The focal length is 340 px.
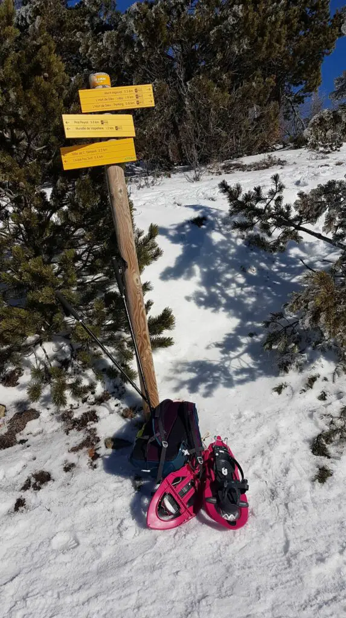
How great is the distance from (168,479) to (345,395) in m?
2.18

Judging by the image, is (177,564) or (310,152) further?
(310,152)

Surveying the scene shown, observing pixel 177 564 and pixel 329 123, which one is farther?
pixel 329 123

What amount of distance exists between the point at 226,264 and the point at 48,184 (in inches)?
125

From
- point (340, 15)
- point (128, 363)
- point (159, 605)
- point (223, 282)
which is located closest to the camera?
point (159, 605)

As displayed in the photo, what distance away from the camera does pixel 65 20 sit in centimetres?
907

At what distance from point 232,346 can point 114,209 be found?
260cm

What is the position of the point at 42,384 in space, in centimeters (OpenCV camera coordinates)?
(-165, 96, 427)

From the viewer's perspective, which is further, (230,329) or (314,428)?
(230,329)

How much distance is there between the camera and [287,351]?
416 centimetres

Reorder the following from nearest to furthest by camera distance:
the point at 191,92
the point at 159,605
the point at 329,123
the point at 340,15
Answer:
the point at 159,605 → the point at 329,123 → the point at 191,92 → the point at 340,15

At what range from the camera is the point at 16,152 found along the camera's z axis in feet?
11.1

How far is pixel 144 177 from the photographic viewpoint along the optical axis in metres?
10.8

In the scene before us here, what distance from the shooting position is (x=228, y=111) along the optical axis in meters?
11.2

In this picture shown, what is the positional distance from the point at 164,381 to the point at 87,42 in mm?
9645

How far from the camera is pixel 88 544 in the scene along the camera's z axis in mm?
2729

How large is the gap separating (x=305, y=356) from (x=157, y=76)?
36.7 ft

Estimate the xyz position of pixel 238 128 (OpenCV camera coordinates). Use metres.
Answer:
(2.28, -6.33, 11.81)

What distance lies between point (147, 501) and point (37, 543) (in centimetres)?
95

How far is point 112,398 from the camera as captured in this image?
14.1 feet

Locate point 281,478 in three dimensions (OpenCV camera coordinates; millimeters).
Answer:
(985, 1535, 3057)

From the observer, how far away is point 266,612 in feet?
6.95

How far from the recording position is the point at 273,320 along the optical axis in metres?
4.14
